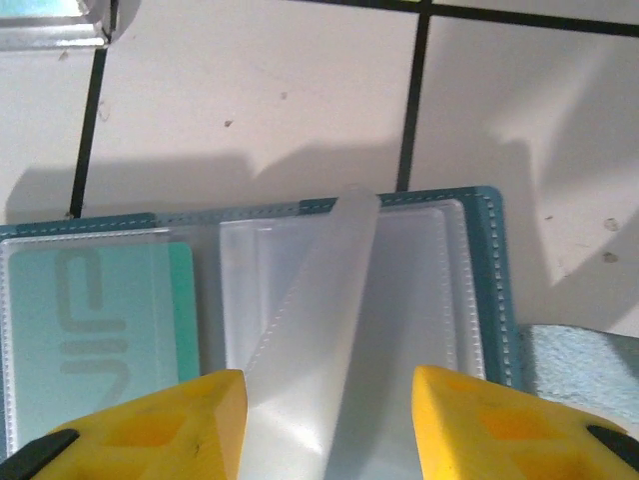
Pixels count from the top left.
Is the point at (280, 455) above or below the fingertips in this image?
below
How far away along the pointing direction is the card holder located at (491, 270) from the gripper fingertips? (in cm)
around 3 cm
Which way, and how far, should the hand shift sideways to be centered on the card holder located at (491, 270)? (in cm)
right 5 cm
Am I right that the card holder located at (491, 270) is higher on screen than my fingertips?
yes
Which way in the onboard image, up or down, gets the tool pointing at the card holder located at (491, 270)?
up
